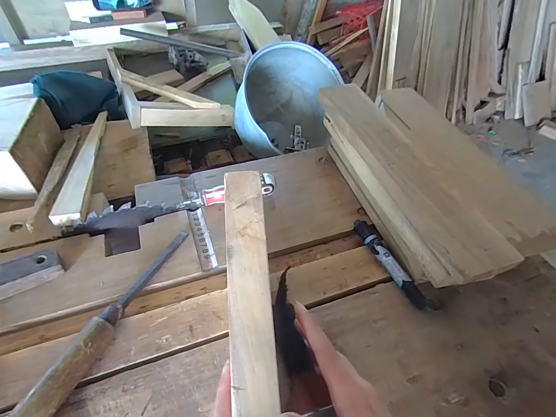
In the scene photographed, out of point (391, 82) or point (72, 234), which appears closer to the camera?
point (72, 234)

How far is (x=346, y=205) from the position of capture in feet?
1.63

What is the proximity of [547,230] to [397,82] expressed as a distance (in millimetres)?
2104

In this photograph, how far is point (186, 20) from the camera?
3.464 feet

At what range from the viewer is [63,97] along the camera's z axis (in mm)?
614

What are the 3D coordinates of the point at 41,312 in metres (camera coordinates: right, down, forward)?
(-0.280, 0.122, 0.358)

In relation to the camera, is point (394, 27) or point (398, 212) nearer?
point (398, 212)

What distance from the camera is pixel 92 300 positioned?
37.5 cm

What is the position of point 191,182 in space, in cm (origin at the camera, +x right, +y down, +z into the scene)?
(-14.5, -4.3, 52.1)

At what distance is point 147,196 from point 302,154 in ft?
0.91

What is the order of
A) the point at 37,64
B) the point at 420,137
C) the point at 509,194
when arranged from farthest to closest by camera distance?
the point at 37,64
the point at 420,137
the point at 509,194

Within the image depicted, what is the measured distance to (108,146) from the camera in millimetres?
608

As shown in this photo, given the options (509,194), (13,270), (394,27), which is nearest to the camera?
(13,270)

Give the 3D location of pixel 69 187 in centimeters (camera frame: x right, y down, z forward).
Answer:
(-31.8, -3.2, 46.4)

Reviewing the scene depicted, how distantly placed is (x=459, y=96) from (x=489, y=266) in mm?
2404

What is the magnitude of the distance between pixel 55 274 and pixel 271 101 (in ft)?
1.86

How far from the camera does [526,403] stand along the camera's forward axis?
0.33 metres

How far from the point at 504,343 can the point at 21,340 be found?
1.795 ft

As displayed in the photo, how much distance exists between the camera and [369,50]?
229.0cm

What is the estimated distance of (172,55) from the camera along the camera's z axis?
88.3 centimetres

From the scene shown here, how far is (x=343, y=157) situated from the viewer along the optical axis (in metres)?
0.53

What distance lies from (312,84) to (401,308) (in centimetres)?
53.4

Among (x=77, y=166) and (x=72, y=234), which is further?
(x=77, y=166)
